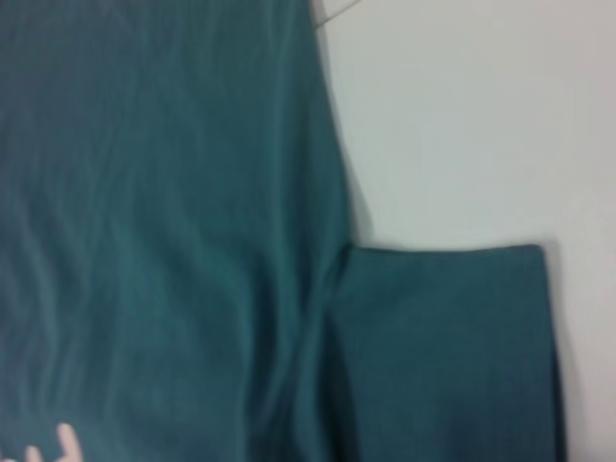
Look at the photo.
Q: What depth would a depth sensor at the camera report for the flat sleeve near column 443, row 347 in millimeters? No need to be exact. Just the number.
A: 217
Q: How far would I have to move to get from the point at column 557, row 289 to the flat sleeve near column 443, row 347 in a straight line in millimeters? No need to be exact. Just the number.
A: 45
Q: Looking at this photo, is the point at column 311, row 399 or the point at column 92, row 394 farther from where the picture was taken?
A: point at column 92, row 394
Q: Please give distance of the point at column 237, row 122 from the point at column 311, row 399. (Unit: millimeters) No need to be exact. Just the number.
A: 161
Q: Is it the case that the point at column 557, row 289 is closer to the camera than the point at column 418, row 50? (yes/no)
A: Yes.
